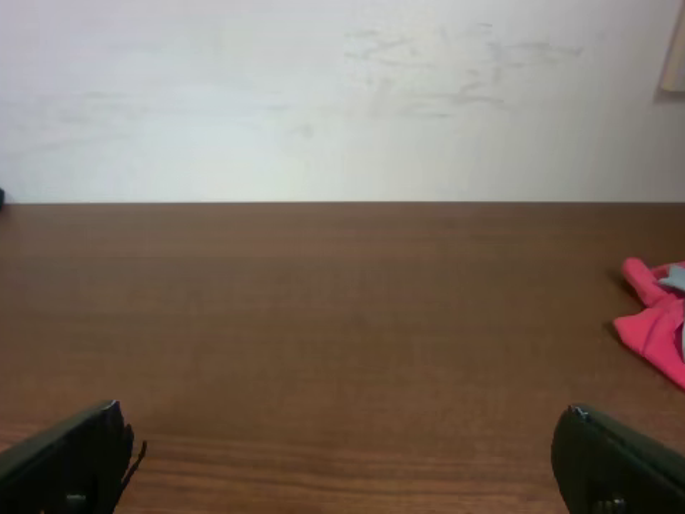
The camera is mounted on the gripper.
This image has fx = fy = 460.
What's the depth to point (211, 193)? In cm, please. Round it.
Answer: 63 centimeters.
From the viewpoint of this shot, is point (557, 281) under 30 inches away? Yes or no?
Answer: Yes.
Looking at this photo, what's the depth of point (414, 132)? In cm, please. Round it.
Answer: 57 centimeters.
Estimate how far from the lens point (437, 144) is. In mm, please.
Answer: 581 millimeters.
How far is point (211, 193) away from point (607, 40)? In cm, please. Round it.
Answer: 51 centimeters.
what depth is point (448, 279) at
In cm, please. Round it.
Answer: 46 centimeters.
